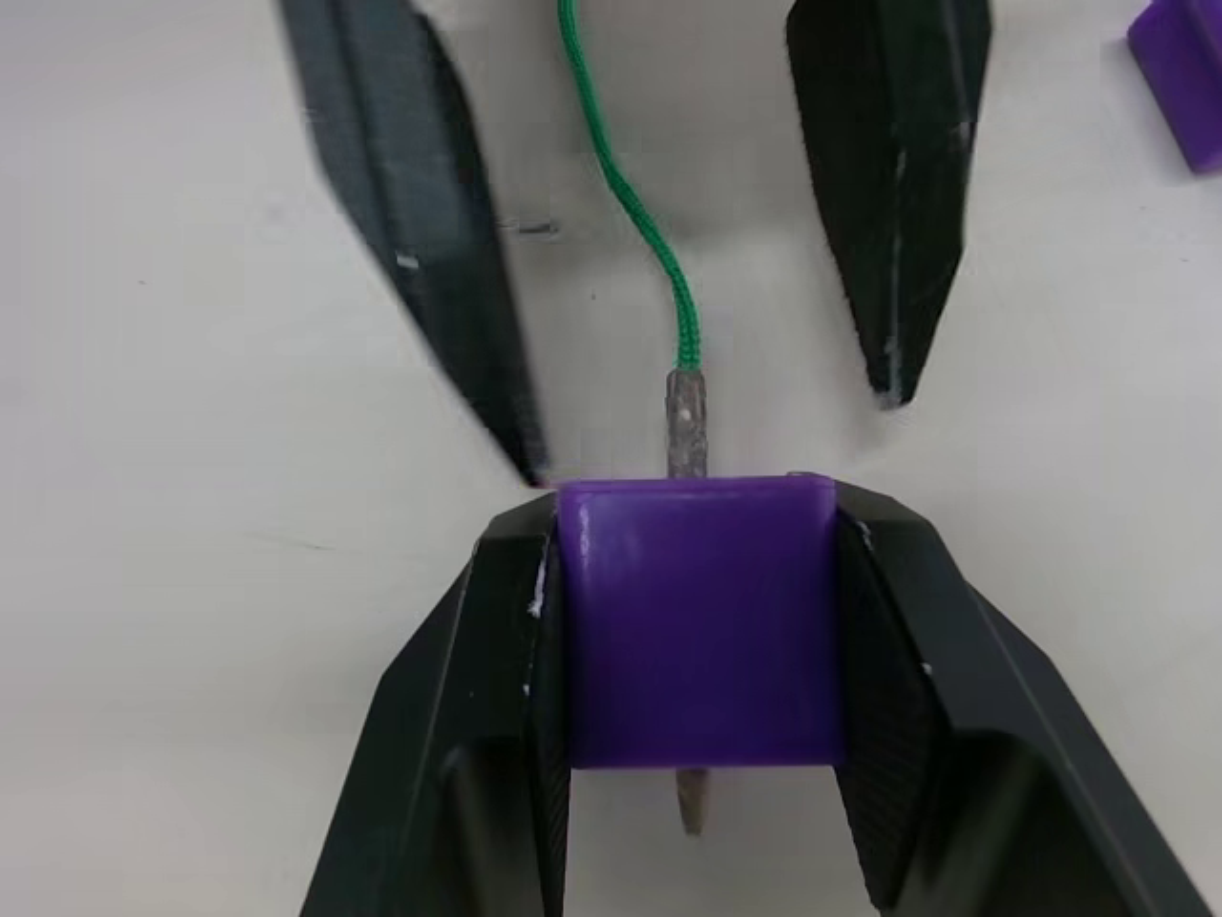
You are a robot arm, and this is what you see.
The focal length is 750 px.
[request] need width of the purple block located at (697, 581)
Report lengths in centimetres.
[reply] Approx. 3 centimetres
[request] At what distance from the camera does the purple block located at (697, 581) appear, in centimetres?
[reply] Approx. 8 centimetres
